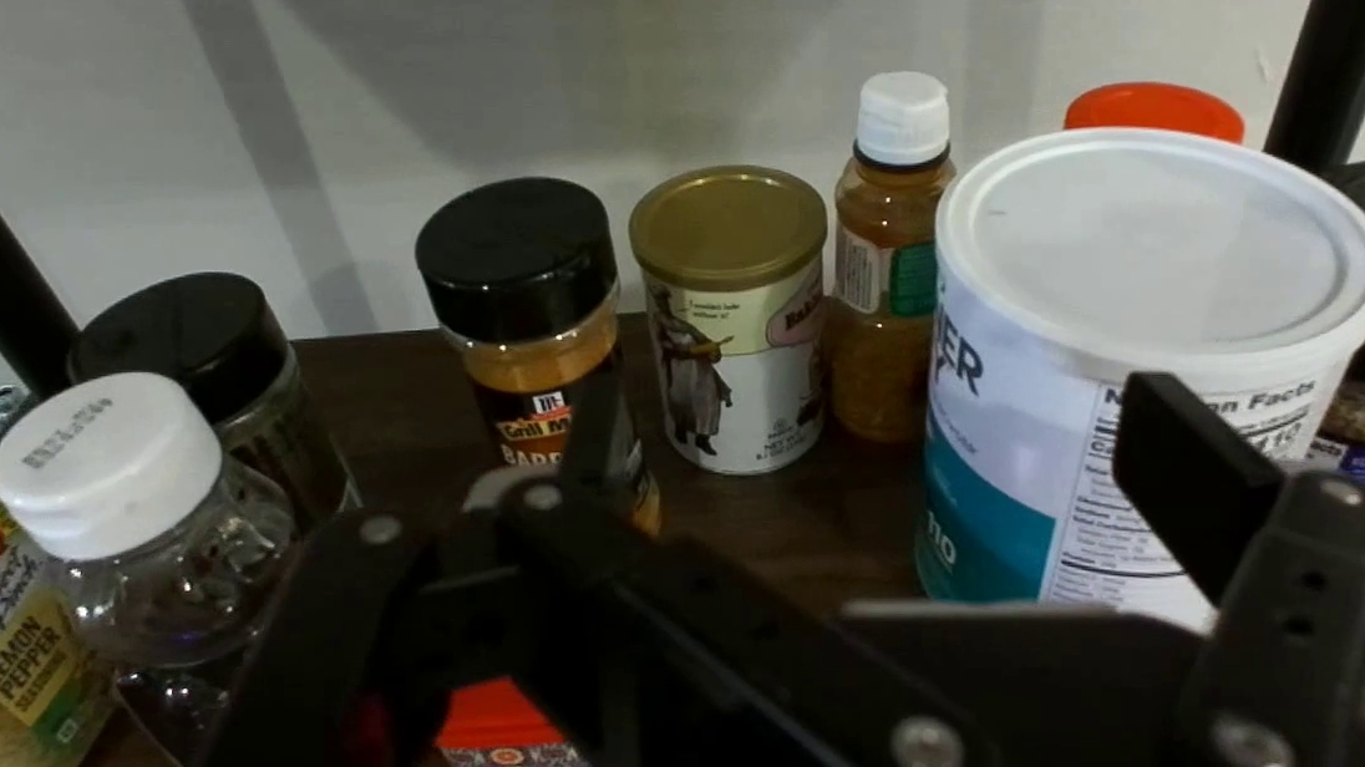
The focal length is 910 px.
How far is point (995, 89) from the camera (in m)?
0.50
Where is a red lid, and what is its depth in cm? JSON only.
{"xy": [1156, 107], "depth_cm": 29.4}
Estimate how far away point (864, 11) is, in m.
0.47
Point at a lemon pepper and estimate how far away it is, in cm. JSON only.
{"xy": [11, 618], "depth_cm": 26.3}
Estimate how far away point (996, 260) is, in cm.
22.9
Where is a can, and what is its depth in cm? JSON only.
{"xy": [732, 331], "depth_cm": 31.3}
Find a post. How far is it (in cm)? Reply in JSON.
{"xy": [1358, 9], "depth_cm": 31.7}
